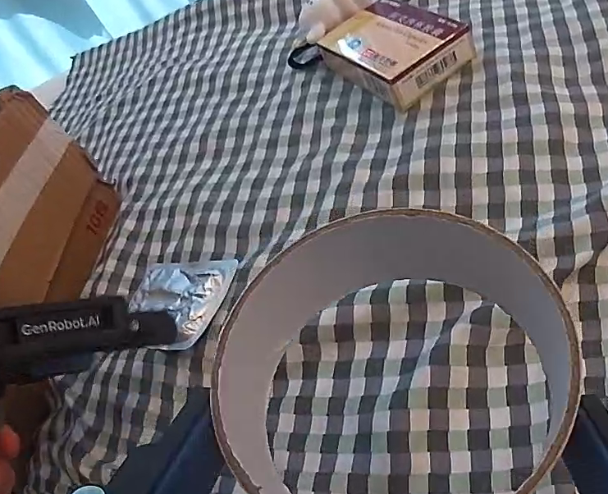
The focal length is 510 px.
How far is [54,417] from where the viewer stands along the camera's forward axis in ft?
1.07

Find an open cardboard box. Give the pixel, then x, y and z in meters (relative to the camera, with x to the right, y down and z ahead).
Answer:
(29, 219), at (-0.211, -0.022, 0.346)

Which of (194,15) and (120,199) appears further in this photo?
(194,15)

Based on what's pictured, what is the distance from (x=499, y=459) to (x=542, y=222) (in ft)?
0.41

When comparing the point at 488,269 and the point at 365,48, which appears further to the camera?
the point at 365,48

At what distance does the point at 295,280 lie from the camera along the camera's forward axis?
133mm

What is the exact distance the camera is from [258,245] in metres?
0.33

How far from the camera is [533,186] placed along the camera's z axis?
10.34 inches

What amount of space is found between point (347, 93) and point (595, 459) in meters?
0.34

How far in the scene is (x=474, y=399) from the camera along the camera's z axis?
0.704ft

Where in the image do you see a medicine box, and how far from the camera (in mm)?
(399, 47), 332 mm

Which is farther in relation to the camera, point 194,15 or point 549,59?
point 194,15

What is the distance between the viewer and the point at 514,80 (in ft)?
1.00

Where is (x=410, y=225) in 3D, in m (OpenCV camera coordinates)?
(0.027, -0.006, 0.126)

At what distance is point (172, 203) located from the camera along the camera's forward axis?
39.6 cm

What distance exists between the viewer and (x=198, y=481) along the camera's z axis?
0.10 metres

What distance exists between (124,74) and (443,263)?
1.898 ft

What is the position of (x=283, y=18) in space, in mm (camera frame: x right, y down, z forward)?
(-29, -237, 492)

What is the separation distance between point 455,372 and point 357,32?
270 mm
